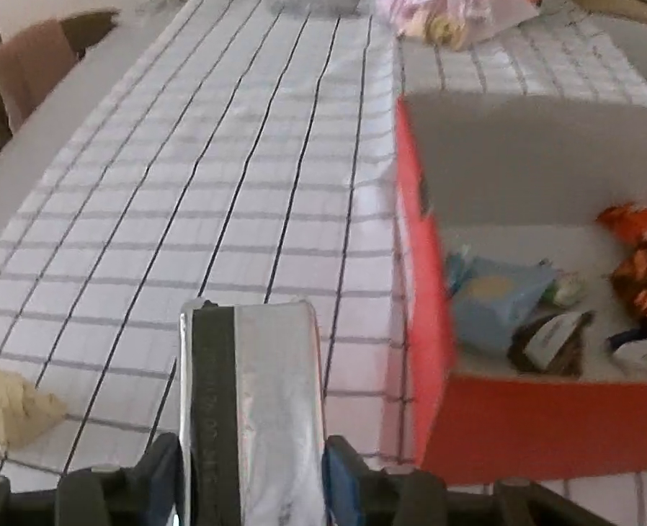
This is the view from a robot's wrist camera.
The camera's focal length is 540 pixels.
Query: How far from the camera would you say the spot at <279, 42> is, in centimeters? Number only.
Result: 66.5
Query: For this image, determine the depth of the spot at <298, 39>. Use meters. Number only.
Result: 0.669
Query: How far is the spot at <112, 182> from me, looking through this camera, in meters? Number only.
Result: 0.463
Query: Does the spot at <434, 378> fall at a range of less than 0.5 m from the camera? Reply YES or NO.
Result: YES
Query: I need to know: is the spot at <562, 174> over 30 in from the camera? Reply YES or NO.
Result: NO
